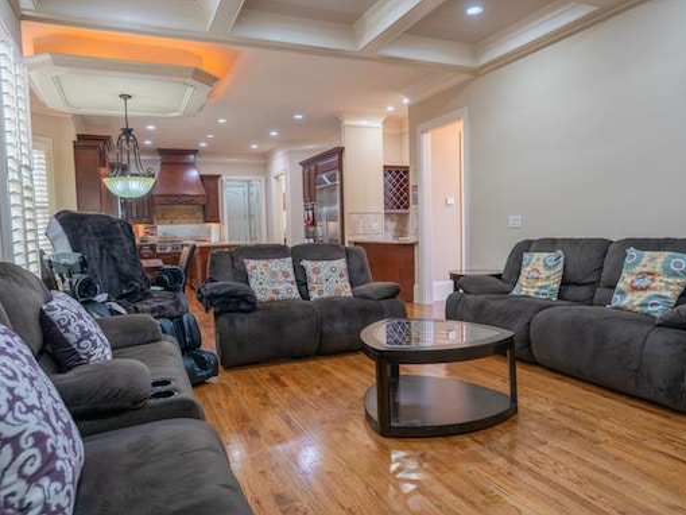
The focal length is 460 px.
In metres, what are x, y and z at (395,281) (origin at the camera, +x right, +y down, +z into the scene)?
(0.72, 0.33, 6.41)

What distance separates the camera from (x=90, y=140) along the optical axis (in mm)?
6341

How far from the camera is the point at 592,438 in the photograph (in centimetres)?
232

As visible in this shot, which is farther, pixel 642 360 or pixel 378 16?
pixel 378 16

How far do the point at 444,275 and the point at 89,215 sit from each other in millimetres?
4729

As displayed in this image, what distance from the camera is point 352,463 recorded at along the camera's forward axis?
2128 mm

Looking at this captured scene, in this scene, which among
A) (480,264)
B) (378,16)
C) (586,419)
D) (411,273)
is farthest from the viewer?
(411,273)

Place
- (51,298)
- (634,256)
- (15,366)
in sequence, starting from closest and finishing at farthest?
(15,366) < (51,298) < (634,256)

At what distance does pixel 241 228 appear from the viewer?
437 inches

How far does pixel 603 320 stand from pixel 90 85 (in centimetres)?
501

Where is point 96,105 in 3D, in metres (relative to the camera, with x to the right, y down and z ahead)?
(-2.94, -1.80, 5.50)

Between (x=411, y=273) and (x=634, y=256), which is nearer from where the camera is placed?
(x=634, y=256)

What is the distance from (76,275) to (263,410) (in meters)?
1.58

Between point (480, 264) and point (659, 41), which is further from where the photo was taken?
point (480, 264)

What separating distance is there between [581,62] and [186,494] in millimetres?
4419

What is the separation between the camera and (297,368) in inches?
142

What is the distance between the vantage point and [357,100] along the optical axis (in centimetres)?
643

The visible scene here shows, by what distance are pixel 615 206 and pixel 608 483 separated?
2576mm

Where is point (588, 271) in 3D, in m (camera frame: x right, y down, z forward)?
(1.93, 0.11, 3.69)

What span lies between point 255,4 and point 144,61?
1.38 metres

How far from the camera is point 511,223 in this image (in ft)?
15.9

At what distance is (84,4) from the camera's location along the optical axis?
357cm

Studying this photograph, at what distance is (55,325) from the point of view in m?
1.84
